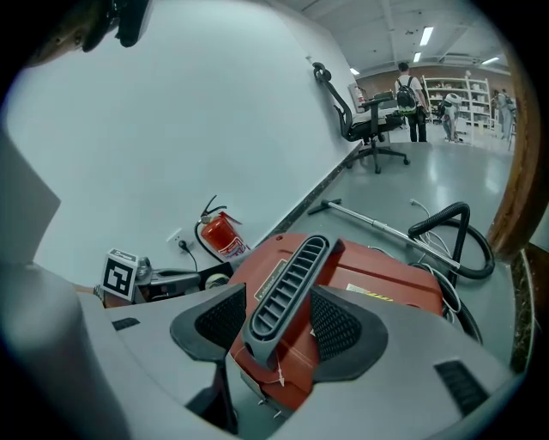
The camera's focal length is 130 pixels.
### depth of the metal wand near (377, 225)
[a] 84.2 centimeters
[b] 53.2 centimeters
b

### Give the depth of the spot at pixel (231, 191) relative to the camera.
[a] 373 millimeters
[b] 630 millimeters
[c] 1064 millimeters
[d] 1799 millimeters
b

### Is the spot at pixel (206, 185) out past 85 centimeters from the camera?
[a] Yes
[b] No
b

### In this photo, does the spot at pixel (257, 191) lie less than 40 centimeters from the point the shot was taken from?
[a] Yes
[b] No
b

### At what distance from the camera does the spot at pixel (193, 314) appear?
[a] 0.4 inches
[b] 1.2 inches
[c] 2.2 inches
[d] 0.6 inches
c

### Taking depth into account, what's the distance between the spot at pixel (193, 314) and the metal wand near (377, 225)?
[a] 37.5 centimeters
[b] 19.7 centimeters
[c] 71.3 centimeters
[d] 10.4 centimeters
c

